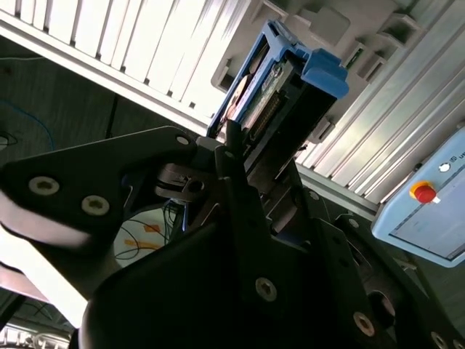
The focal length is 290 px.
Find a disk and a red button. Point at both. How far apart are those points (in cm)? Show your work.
Disk: pixel (280, 87), depth ≈ 12.9 cm
Red button: pixel (425, 192), depth ≈ 46.5 cm
Offset across the image ≈ 30.3 cm
Depth offset = 46.5 − 12.9 = 33.6 cm
Total distance = √(offset across the image² + depth offset²) = √(30.3² + 33.6²) = 45.2 cm
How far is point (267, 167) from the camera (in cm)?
13.3
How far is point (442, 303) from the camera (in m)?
1.997
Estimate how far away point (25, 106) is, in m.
1.410
